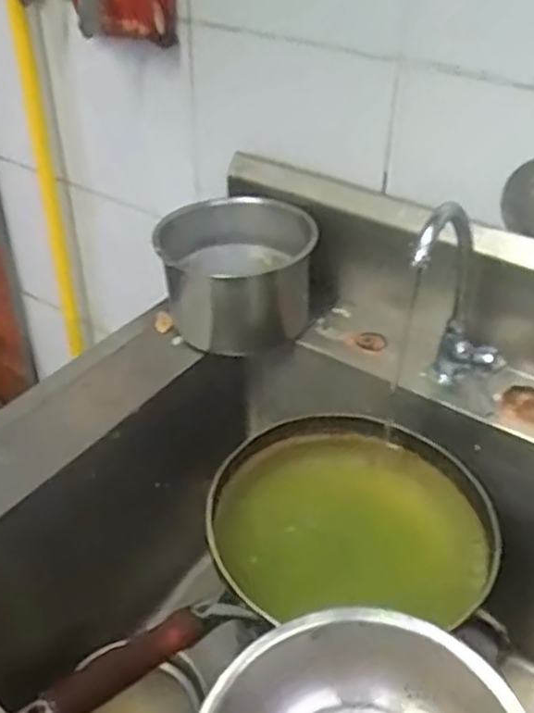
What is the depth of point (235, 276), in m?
0.835
